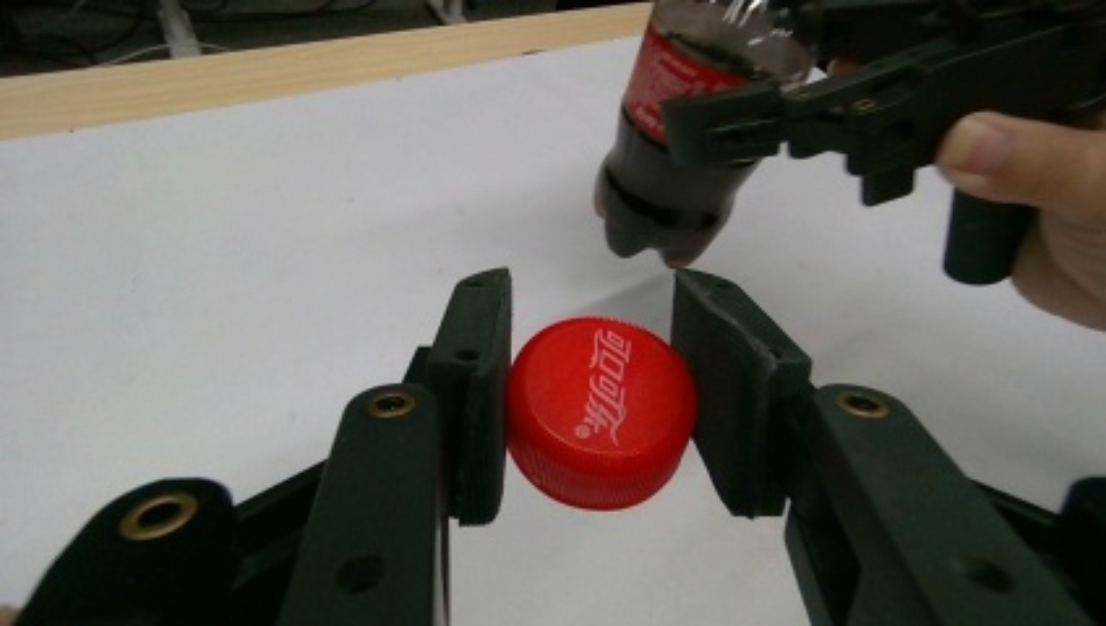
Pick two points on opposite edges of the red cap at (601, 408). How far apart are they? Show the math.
Real size ≈ 3.2 cm
Edges: (601, 319), (601, 509)
Size in the image = 509 − 319 = 190 px
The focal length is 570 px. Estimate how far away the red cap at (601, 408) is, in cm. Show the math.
Depth = focal length × real size ÷ size in the image = 570 × 3.2 ÷ 190 = 9.6 cm
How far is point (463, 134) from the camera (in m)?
0.386
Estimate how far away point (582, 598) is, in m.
0.224
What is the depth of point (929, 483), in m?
0.060
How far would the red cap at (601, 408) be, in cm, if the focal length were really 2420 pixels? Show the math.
Depth = focal length × real size ÷ size in the image = 2420 × 3.2 ÷ 190 = 40.8 cm
